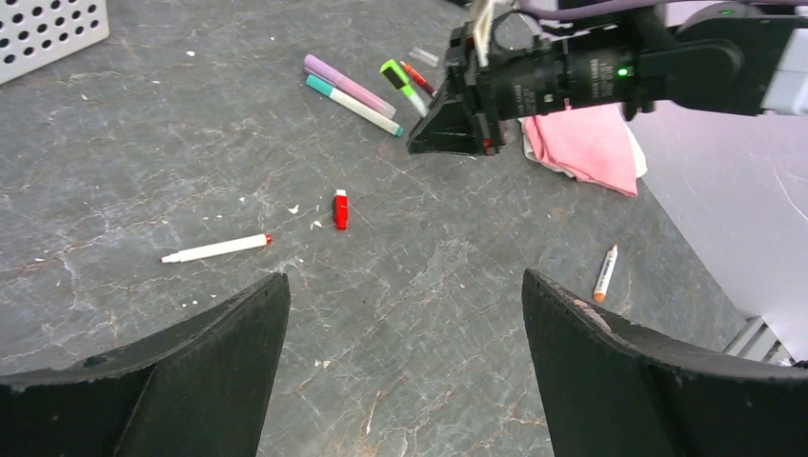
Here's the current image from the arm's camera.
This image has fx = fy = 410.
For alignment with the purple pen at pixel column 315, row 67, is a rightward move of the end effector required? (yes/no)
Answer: No.
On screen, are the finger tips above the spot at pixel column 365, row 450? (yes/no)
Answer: Yes.
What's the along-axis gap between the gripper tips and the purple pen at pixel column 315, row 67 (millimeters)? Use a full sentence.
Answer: The axial distance from the jaws to the purple pen at pixel column 315, row 67 is 356 millimeters.
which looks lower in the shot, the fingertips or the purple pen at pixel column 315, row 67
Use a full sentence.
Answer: The fingertips are lower in the shot.
